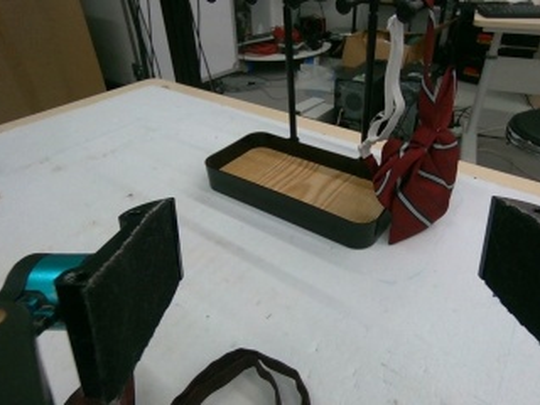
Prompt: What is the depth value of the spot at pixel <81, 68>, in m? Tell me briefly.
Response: I'd estimate 1.91m.

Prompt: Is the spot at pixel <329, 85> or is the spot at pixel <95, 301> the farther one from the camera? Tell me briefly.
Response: The spot at pixel <329, 85> is further.

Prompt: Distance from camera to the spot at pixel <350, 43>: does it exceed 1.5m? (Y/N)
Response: Y

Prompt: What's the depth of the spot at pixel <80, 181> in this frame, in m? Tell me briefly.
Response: Its depth is about 0.44m.

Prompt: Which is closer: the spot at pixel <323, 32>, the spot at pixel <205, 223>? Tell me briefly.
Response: Should be the spot at pixel <205, 223>.

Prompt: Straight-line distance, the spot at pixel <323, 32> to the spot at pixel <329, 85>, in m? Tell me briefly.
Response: ~0.90m

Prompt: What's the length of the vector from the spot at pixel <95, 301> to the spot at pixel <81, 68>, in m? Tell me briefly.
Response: approx 2.18m

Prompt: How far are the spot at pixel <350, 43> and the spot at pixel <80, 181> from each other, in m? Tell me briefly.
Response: About 2.51m apart.

